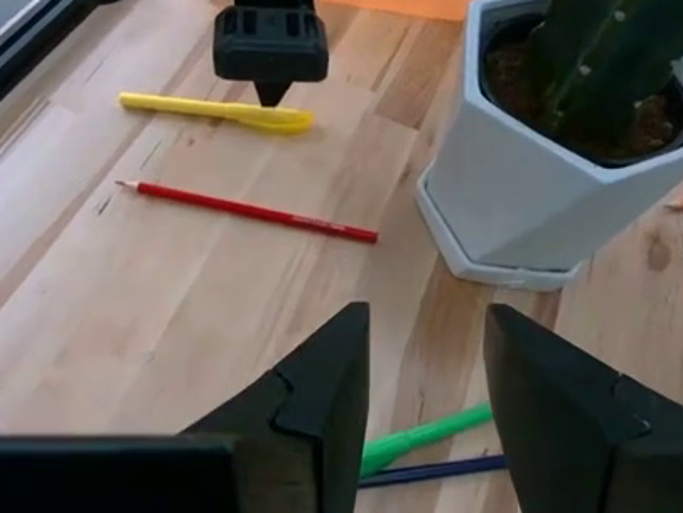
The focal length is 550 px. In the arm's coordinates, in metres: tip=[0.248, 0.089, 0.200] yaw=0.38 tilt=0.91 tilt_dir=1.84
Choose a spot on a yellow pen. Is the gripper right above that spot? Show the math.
Yellow pen: pixel (216, 110)
Going straight down, the gripper lands at: (348, 479)
Gap right in the image ≈ -0.106 m
Gap up in the image ≈ 0.239 m
Image right, in the arm's axes = (cos(yaw), sin(yaw)) = (cos(0.38), sin(0.38)) = (0.929, 0.371)
Image up, in the arm's axes = (-sin(yaw), cos(yaw)) = (-0.371, 0.929)
Move = gap right · image right + gap up · image up = -0.106 · (0.929, 0.371) + 0.239 · (-0.371, 0.929) = (-0.187, 0.183) m
Target = tip + move = (0.248, 0.089) + (-0.187, 0.183) = (0.061, 0.272) m
Distance to move = √((-0.187)² + 0.183²) = 0.262 m
Lined up (within 0.02 m)? 0.262 ≥ 0.02, so no
